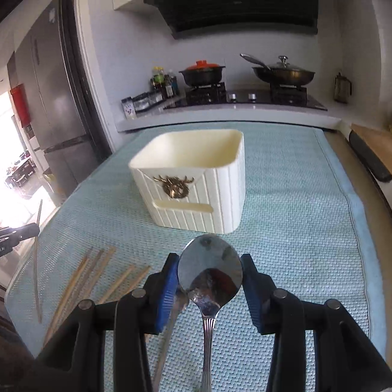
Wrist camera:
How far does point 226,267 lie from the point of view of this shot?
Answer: It's roughly 100 mm from the lens.
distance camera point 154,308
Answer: It's roughly 67 mm from the lens.
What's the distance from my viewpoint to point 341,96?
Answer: 714 mm, roughly.
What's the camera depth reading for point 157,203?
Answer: Roughly 288 mm from the viewpoint.
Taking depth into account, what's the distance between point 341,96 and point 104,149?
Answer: Best guess: 1394 mm.
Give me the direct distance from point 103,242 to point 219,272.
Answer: I get 300 mm.
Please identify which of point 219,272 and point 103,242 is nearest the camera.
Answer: Point 219,272 is the nearer one.
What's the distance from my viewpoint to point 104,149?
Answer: Roughly 906 mm from the viewpoint.
